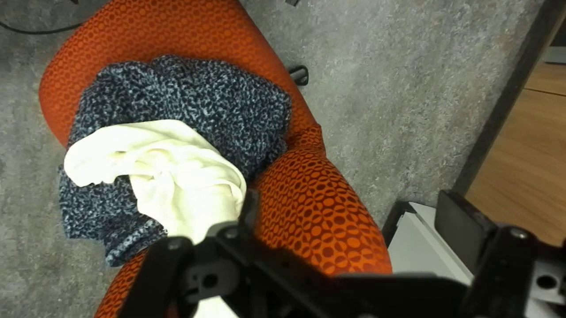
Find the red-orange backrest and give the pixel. <327, 212>
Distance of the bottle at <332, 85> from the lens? I can't spot any bottle.
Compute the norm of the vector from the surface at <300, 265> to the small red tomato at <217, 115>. I don't see a small red tomato.
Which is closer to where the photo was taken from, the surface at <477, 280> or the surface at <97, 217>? The surface at <477, 280> is closest.
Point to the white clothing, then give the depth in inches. <190, 186>, 21.6 inches
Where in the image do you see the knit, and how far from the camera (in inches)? <221, 97>, 23.8 inches
